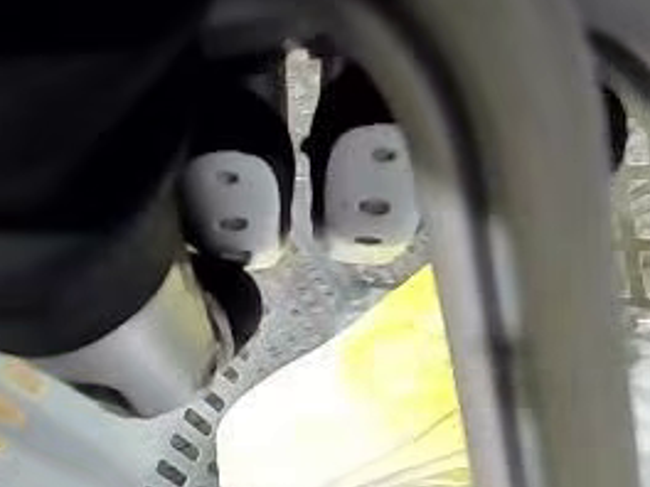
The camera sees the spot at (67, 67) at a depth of 5.7 cm.
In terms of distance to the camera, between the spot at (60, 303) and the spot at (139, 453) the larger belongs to the spot at (139, 453).
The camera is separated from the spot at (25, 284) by 6.9 cm.
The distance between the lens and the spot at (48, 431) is 28.4 cm.
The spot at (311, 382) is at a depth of 32.8 cm.
